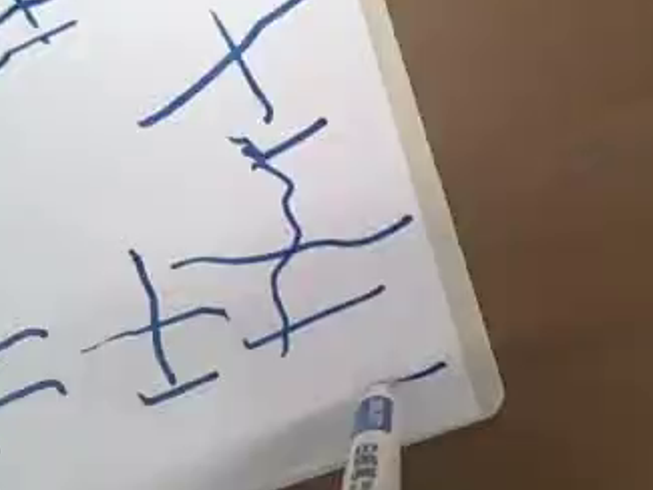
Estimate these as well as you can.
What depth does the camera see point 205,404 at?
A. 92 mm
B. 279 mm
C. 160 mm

B

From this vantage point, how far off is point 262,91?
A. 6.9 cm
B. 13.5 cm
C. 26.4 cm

C

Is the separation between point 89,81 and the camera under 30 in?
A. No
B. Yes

B

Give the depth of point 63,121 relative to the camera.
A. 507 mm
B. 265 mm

B

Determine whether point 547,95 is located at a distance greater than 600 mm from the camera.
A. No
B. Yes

A

